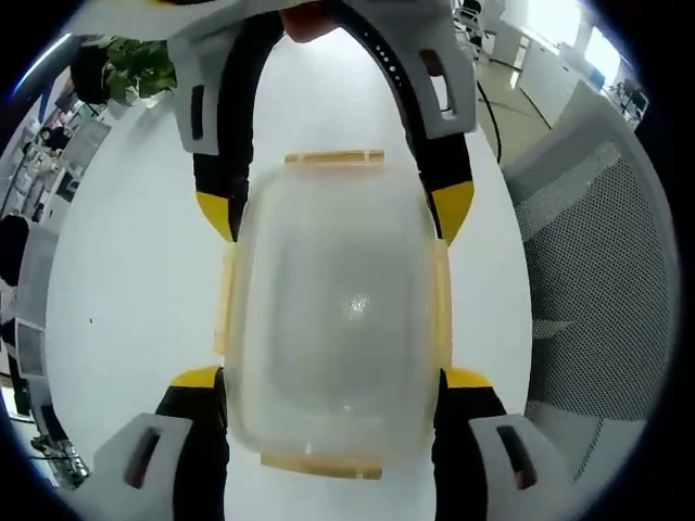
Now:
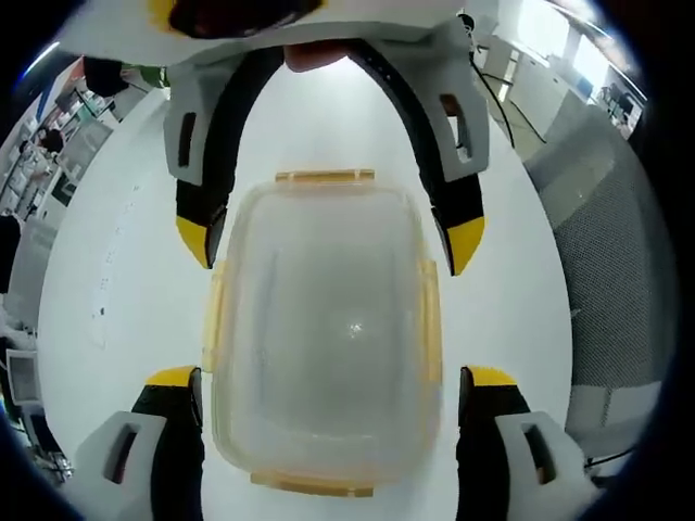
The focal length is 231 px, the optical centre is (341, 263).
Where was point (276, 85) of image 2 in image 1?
hidden
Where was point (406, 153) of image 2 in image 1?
hidden
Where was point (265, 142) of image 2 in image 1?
hidden
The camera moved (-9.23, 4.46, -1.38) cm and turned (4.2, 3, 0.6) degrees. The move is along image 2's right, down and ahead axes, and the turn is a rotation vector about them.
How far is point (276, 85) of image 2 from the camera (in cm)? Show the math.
In image 1: hidden, so can't triangulate
Depth ≈ 33.8 cm
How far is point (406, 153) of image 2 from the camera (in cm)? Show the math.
In image 1: hidden, so can't triangulate
Depth ≈ 23.8 cm
